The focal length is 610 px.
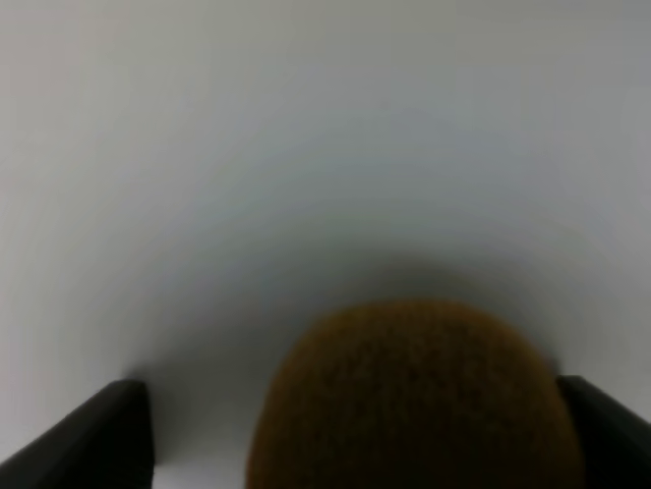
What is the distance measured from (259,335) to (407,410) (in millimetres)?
38

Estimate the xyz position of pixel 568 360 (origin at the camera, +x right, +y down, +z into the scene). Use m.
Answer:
(0.049, 0.023, 0.128)

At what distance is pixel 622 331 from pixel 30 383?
0.120 metres

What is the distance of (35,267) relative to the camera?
0.391 ft

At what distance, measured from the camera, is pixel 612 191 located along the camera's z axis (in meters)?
0.119

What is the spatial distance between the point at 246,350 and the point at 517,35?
0.258ft

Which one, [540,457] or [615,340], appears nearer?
[540,457]

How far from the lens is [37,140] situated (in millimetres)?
113

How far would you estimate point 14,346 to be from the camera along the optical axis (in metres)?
0.123

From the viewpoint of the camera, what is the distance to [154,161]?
0.115 metres

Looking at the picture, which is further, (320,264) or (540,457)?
(320,264)

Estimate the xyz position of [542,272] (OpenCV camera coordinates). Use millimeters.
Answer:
(42, 5, 123)

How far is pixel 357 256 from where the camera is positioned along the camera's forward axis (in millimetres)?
121

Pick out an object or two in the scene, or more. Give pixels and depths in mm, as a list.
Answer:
- kiwi (407, 408): 98 mm

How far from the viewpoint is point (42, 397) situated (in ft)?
0.413

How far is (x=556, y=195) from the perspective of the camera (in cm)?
11.9

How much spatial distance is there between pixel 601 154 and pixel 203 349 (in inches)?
3.38

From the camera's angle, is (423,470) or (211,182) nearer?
(423,470)
